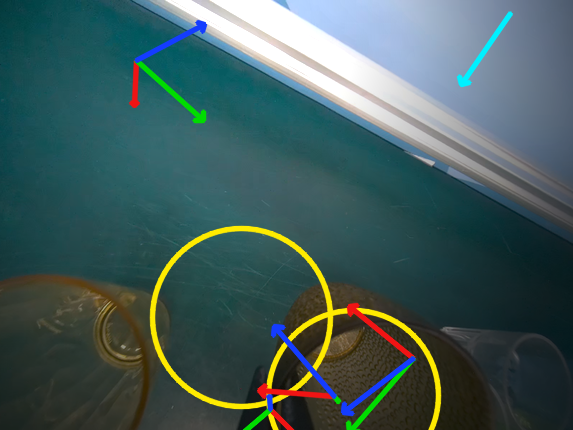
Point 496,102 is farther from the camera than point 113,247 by 5 cm.
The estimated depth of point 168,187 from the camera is 24 cm.
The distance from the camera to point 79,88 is 24 cm.
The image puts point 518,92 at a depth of 25 cm.
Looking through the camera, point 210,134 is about 27 cm away.
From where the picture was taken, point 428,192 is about 34 cm away.
